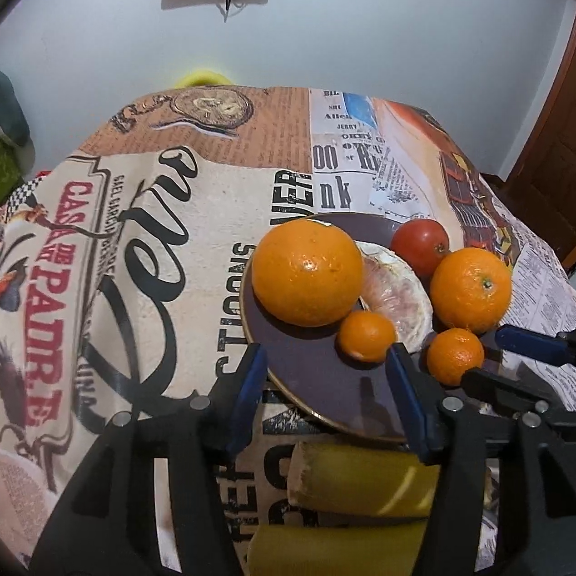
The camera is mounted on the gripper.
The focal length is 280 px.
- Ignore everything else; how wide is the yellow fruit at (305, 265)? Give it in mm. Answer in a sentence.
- The breadth of the yellow fruit at (305, 265) is about 62 mm.
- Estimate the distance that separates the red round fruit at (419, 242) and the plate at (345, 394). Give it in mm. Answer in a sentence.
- Between the red round fruit at (419, 242) and the plate at (345, 394), the distance is 121 mm.
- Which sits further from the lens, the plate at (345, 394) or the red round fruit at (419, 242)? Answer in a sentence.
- Comparing how far the red round fruit at (419, 242) and the plate at (345, 394) are from the camera, the farther is the red round fruit.
